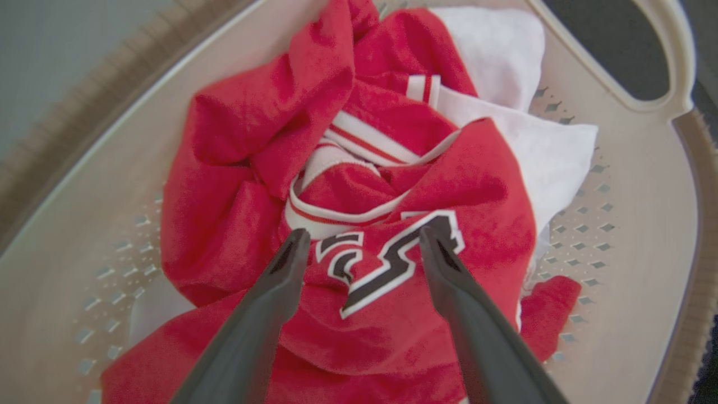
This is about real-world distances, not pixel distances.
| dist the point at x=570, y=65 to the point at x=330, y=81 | 13.6 cm |
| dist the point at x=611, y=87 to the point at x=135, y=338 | 28.3 cm |
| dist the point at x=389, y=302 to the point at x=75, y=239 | 12.2 cm |
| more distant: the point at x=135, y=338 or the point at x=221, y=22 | the point at x=135, y=338 |
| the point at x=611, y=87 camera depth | 14.3 cm |
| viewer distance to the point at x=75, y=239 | 9.9 cm |
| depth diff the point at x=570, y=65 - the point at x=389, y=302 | 4.7 cm |
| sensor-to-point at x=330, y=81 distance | 12.4 cm |
